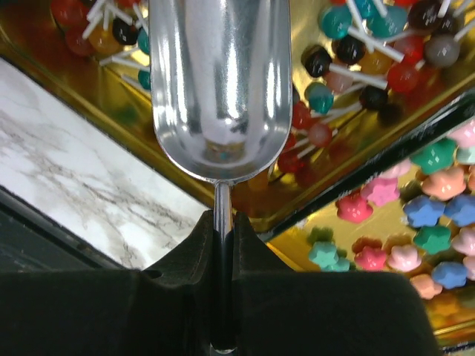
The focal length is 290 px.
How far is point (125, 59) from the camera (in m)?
0.165
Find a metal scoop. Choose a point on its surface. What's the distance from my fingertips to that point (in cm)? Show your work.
Where the fingertips would meet: at (227, 218), depth ≈ 14.9 cm
Metal scoop: at (220, 52), depth ≈ 11.2 cm
Ahead = object depth - fingertip depth = 11.2 - 14.9 = -3.7 cm
Right of the fingertips ≈ -0.1 cm
Down from the fingertips ≈ -6.9 cm
Straight-line distance = √(ahead² + right² + down²) = √((-3.7)² + (-0.1)² + (-6.9)²) = 7.8 cm
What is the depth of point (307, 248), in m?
0.245
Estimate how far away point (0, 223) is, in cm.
29.1
